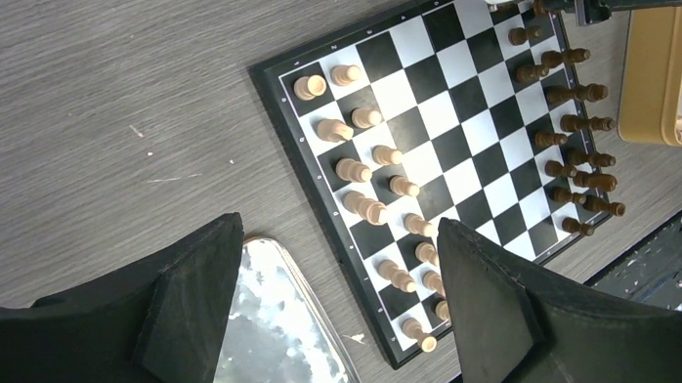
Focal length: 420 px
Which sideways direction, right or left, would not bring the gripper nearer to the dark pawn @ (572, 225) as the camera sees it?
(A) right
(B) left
(B)

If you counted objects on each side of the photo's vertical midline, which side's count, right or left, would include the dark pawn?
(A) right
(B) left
(A)

